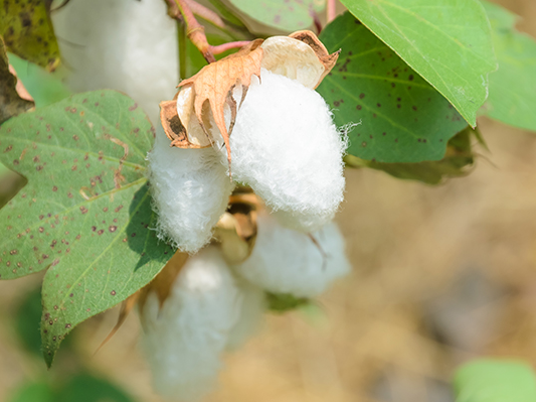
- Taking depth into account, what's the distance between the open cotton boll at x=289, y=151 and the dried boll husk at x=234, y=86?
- 2cm.
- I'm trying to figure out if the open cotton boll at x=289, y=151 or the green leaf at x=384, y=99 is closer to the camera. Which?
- The open cotton boll.
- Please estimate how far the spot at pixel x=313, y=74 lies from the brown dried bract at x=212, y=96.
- 3cm.
